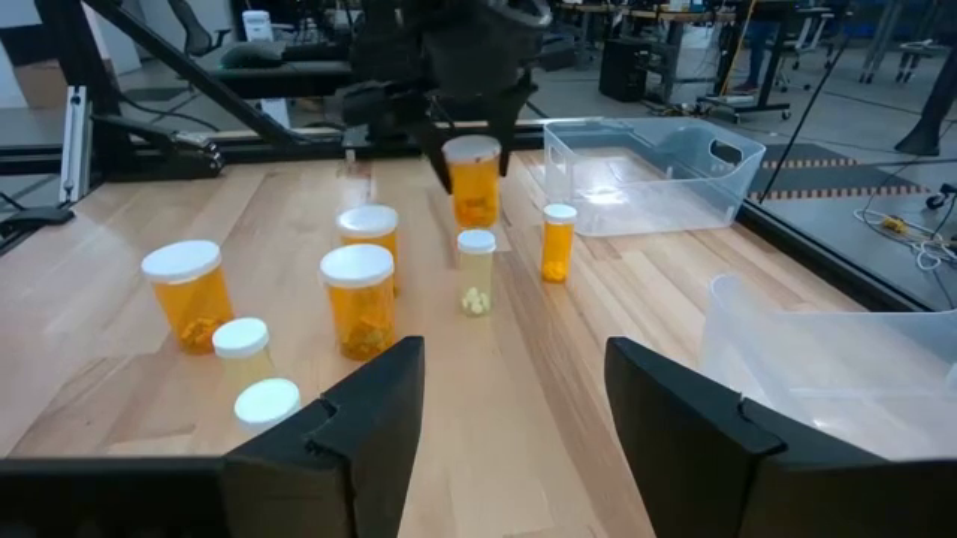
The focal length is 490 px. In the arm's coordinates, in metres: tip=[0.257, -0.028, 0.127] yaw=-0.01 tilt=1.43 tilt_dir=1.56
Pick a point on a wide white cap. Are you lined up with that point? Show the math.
Wide white cap: at (370, 221)
Spot straight below the gripper: below the picture
Error right in the picture: about -0.089 m
Error up in the picture: about 0.247 m
Picture right, in the arm's axes = (cos(yaw), sin(yaw)) = (cos(-0.01), sin(-0.01)) = (1.000, -0.010)
Picture up, in the arm's axes = (-sin(yaw), cos(yaw)) = (0.010, 1.000)
Move = error right * picture right + error up * picture up = -0.089 * (1.000, -0.010) + 0.247 * (0.010, 1.000) = (-0.087, 0.248) m
Target = tip + move = (0.257, -0.028) + (-0.087, 0.248) = (0.170, 0.220) m
Distance to move = sqrt((-0.087)^2 + 0.248^2) = 0.263 m
Lined up (within 0.02 m)? 0.263 >= 0.02, so no
